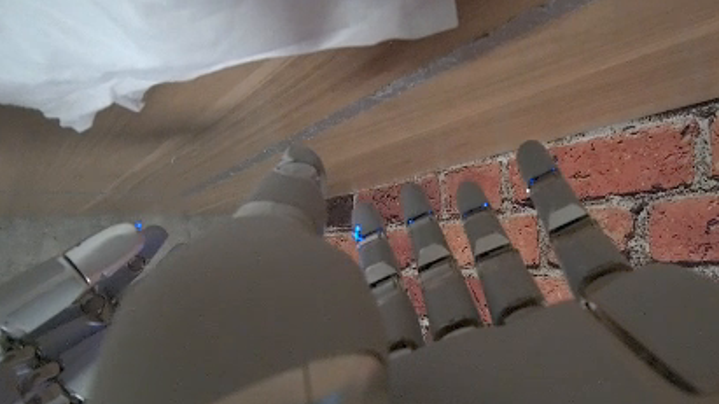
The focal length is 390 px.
(1) What's the camera depth reading for the point at (244, 121)?
Solution: Close to 29.7cm.
(2) Measure the straight-line distance from the point at (28, 371) to the point at (431, 233).
Solution: ~21.3cm
(3) Tell me which of the point at (431, 233) and the point at (576, 37) is more distant from the lens.
Solution: That would be the point at (576, 37).
(4) Could you estimate how far the point at (441, 62) is from the camera?
Solution: It's about 22.2cm away.
(5) Any idea how far the point at (160, 222) is from the point at (244, 121)?
Solution: Roughly 56.4cm in a straight line.
(6) Please determine how far apart the point at (441, 62) and the point at (293, 137) are.
Solution: It's about 16.1cm.
(7) The point at (160, 222) — depth?
Solution: I'd estimate 77.5cm.
